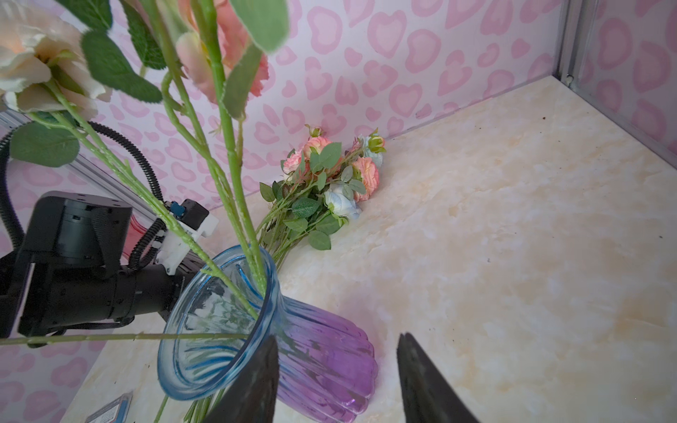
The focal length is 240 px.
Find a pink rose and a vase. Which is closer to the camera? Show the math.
Pink rose: pixel (365, 166), depth ≈ 45.5 cm
Vase: pixel (325, 348), depth ≈ 22.1 cm
Depths: 22.1 < 45.5
Answer: vase
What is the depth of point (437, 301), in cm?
31.1
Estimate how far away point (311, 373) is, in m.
0.206
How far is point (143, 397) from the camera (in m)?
0.444
